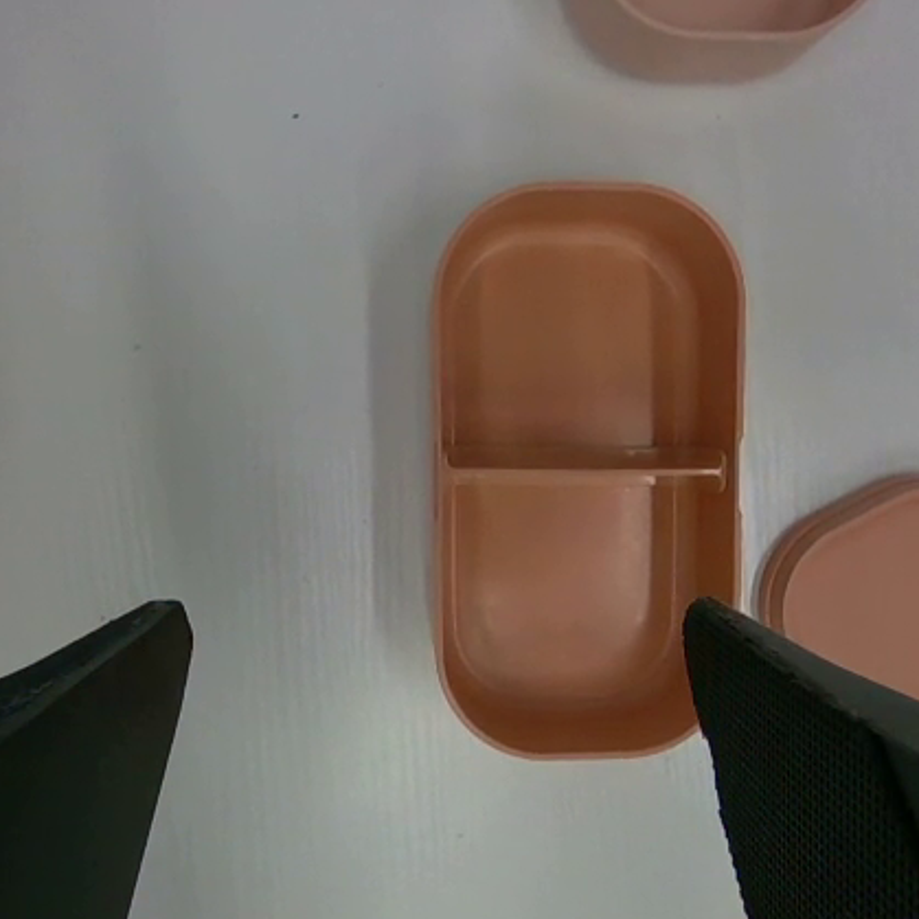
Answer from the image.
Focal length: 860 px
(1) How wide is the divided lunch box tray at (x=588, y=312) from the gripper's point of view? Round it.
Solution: I'd put it at 10 cm.
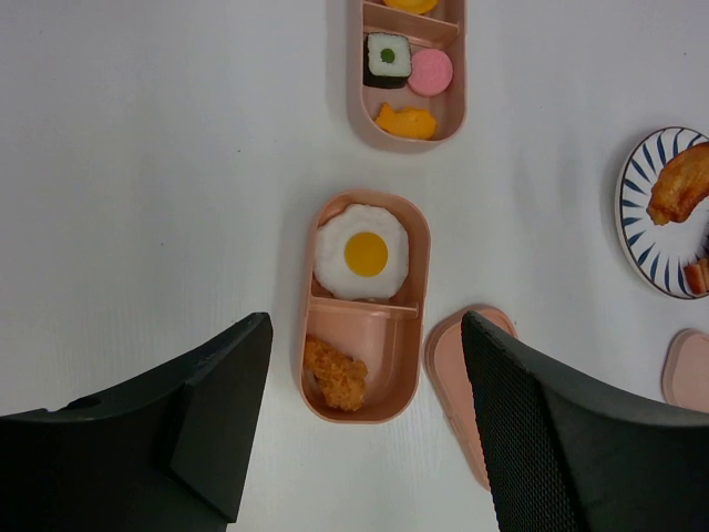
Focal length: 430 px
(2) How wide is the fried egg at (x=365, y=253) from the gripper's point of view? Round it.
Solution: I'd put it at 8 cm.
